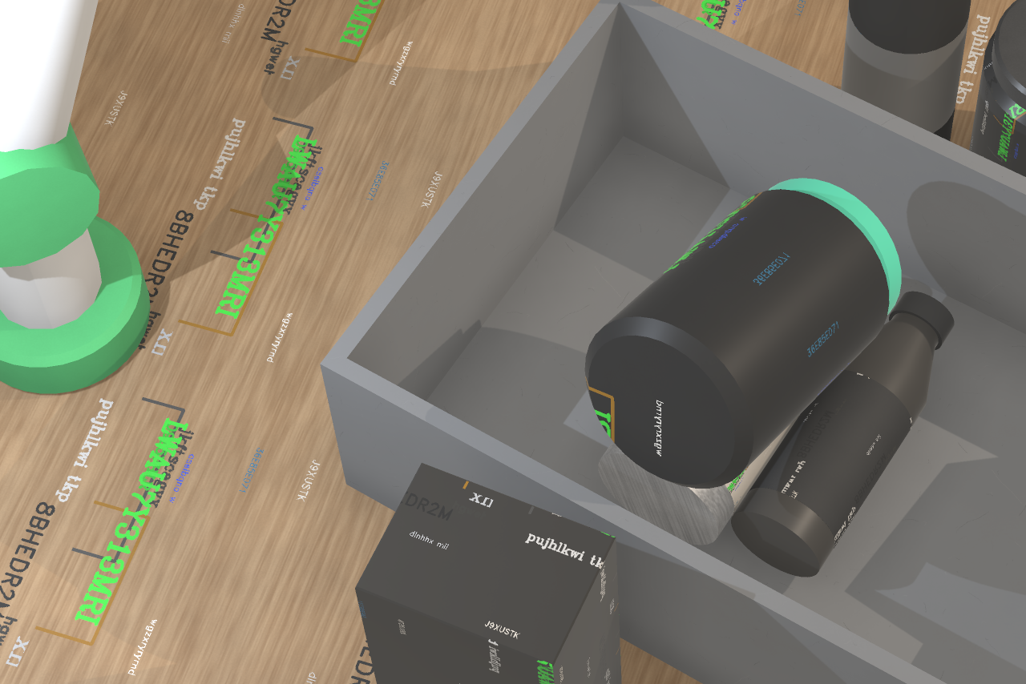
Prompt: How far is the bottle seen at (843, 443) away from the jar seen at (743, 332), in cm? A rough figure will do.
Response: 14

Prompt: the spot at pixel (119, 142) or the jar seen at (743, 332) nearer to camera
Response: jar seen at (743, 332)

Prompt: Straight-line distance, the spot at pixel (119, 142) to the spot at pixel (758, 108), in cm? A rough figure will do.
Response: 36

